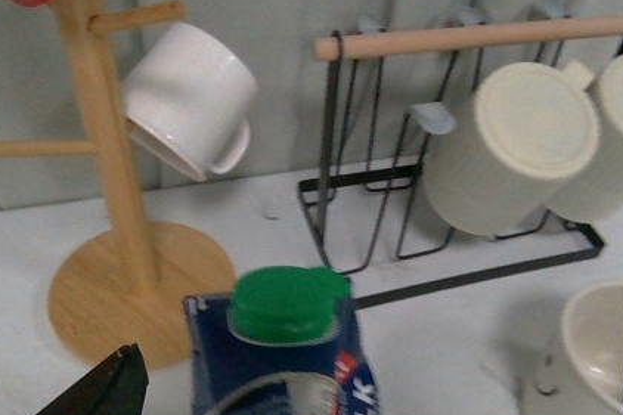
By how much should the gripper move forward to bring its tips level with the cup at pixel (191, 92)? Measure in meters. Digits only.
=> 0.239
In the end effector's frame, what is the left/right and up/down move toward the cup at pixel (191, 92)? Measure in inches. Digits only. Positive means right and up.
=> (-3.1, -1.1)
